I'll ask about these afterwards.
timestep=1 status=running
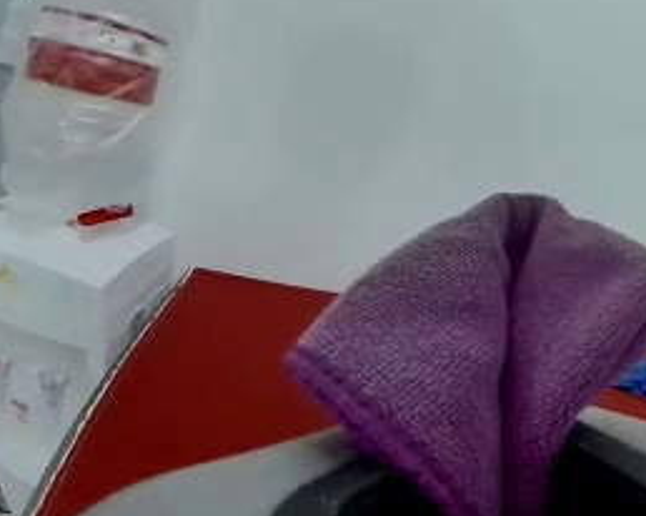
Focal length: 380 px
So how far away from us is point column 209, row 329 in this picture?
Approximately 662 millimeters
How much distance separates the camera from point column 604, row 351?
Approximately 72 millimeters
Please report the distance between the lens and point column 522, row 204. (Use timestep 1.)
Approximately 101 millimeters
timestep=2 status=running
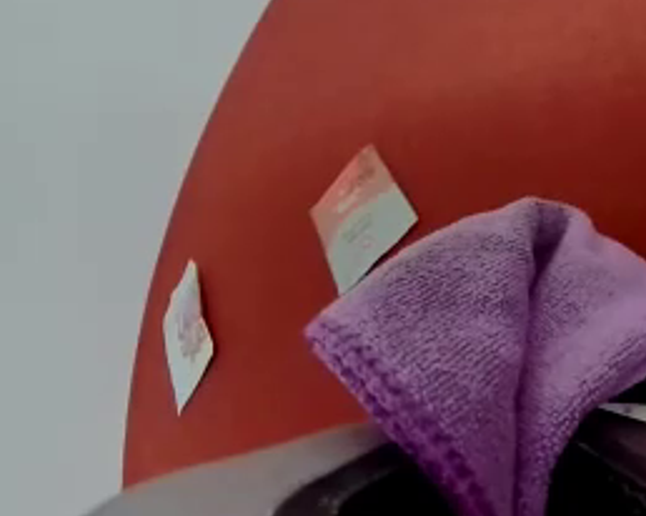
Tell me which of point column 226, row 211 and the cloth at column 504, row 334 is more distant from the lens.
Point column 226, row 211
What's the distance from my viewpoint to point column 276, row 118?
Approximately 351 millimeters
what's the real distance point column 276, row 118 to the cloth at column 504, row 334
Approximately 316 millimeters
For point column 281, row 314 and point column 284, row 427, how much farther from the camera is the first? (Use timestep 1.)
Approximately 278 millimeters
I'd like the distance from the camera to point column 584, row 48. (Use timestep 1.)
Approximately 701 millimeters
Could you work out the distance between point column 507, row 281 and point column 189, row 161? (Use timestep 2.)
Approximately 478 millimeters
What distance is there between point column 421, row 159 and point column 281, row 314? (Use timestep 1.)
Approximately 432 millimeters
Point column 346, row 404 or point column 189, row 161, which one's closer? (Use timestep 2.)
Point column 346, row 404
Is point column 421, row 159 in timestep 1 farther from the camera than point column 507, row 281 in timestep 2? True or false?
True
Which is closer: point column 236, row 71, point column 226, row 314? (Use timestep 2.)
Point column 226, row 314
